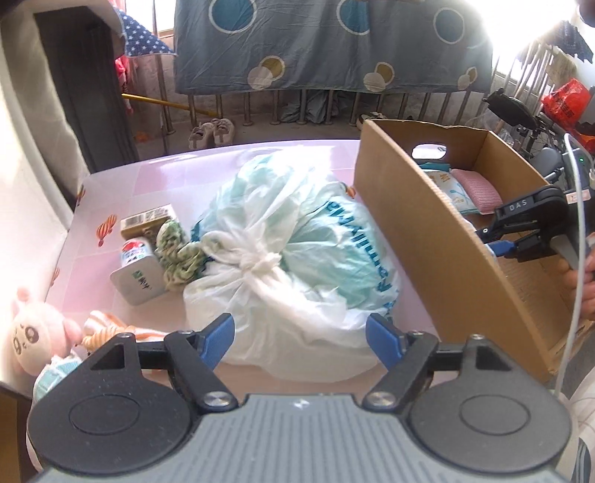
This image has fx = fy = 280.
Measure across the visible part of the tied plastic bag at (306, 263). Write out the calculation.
Real size ≈ 20.0 cm
Edges: (203, 249), (398, 277)
Size in pixels = √((398 - 203)² + (277 - 249)²) = 197 px
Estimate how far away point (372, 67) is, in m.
1.151
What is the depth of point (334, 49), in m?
1.064
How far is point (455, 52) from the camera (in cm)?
104.4
